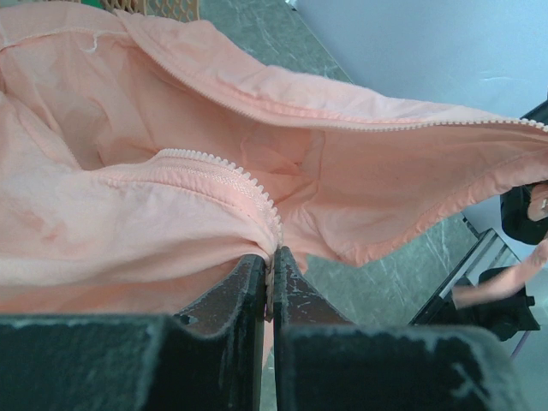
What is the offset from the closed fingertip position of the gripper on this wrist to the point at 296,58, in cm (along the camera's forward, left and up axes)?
(62.2, -4.9, 32.5)

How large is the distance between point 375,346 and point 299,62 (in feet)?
2.636

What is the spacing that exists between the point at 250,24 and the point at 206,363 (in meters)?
0.817

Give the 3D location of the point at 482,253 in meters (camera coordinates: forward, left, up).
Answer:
(0.724, -0.420, -0.096)

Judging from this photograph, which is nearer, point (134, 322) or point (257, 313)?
point (134, 322)

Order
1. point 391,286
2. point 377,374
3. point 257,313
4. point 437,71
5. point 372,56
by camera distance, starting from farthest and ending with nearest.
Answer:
point 372,56, point 437,71, point 391,286, point 257,313, point 377,374

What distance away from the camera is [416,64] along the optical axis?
2.502 feet

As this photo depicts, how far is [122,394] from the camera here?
30mm

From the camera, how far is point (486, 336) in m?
0.033

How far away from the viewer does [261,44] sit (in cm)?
74.4

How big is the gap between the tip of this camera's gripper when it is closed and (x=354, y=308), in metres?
0.420

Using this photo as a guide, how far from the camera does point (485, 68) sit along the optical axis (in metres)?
0.674

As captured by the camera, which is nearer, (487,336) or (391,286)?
(487,336)

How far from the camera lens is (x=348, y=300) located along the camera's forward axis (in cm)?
53.4

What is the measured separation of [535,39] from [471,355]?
77.4 centimetres

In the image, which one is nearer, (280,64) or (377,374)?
(377,374)

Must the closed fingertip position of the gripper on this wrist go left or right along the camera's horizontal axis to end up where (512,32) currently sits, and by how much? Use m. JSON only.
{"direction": "right", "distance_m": 0.417}

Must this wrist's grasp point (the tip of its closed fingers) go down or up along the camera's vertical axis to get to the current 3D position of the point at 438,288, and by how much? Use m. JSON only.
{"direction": "down", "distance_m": 0.124}

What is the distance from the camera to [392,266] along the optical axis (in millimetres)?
603

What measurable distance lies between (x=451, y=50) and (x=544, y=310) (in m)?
0.504

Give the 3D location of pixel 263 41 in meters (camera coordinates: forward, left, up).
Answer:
(0.753, 0.021, 0.333)

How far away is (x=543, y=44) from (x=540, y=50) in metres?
0.011

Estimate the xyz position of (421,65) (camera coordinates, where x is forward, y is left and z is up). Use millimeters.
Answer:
(756, -308, 291)

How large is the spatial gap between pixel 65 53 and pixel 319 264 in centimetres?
40.2

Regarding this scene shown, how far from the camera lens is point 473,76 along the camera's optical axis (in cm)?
69.5

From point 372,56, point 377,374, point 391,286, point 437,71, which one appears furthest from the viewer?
point 372,56

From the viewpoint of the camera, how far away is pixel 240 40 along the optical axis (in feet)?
2.359
